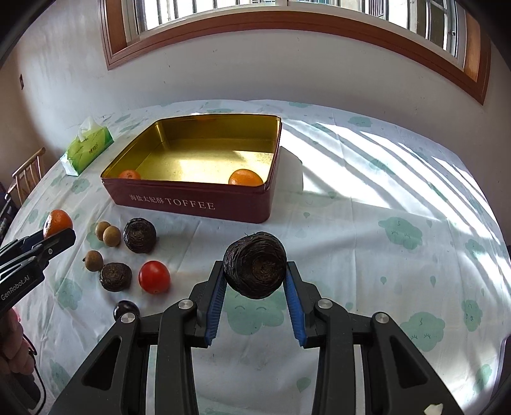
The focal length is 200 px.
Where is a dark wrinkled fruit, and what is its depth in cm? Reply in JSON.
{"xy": [255, 264], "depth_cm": 10.6}
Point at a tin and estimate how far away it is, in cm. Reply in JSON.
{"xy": [192, 201], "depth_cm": 20.1}
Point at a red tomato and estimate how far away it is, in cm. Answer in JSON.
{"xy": [154, 276], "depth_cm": 14.8}
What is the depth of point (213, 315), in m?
0.077
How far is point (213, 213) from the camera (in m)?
0.210
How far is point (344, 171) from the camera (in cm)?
26.5
